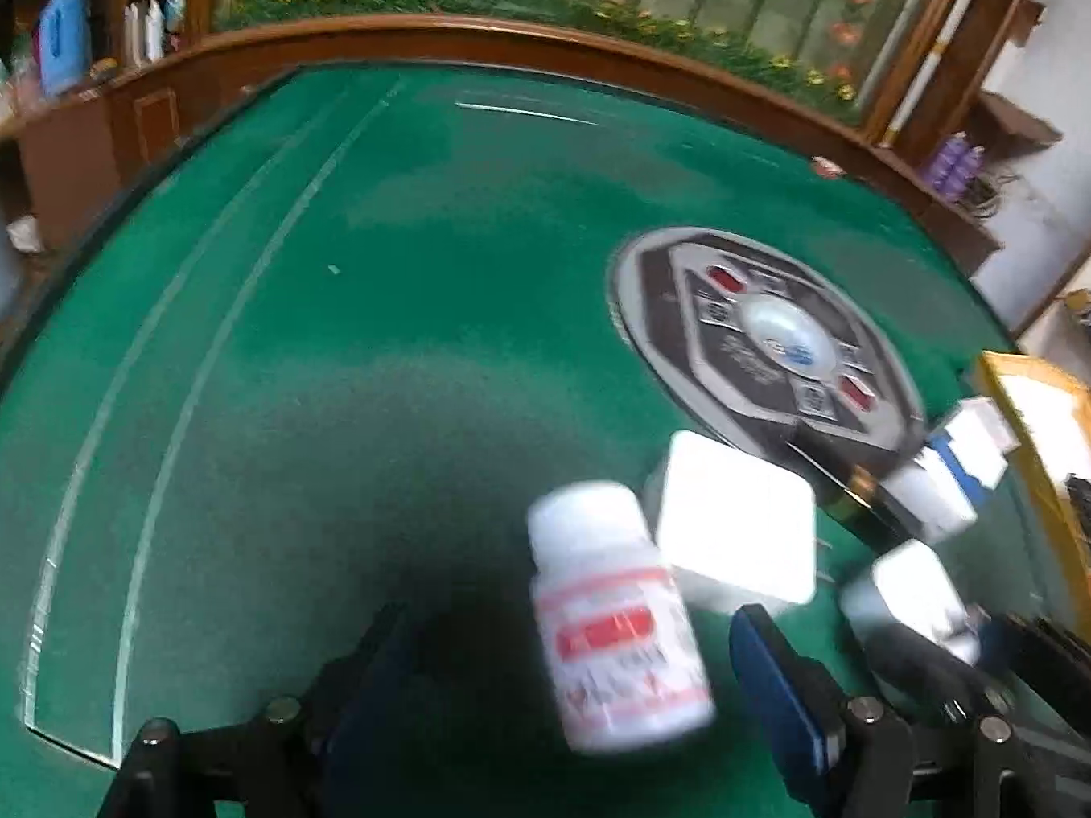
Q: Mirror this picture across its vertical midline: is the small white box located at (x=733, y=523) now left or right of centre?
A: left
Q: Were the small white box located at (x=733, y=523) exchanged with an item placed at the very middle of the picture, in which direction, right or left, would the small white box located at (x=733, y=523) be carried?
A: left
